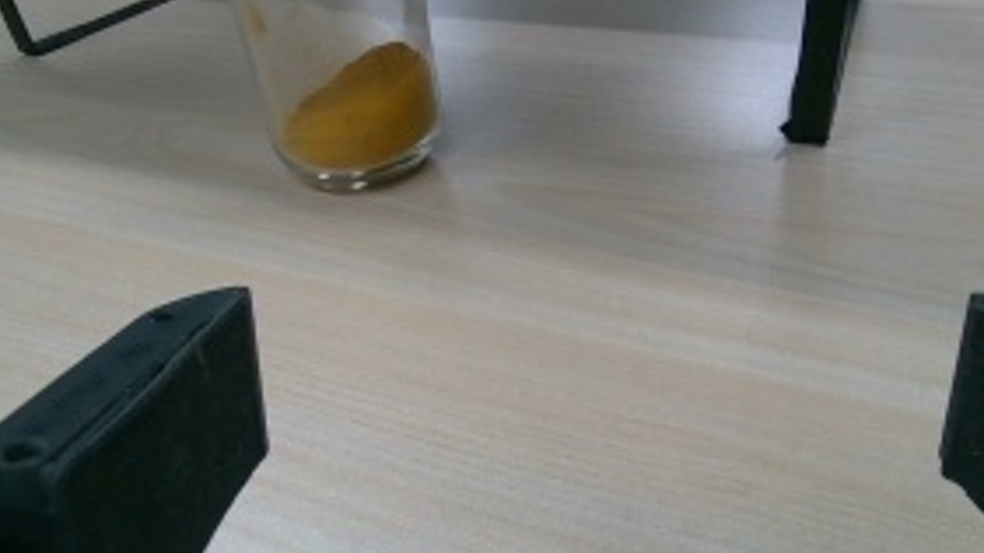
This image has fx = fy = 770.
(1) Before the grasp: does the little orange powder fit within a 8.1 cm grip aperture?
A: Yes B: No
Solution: A
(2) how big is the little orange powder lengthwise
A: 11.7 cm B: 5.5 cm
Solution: B
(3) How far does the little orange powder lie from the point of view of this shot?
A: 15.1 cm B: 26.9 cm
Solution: B
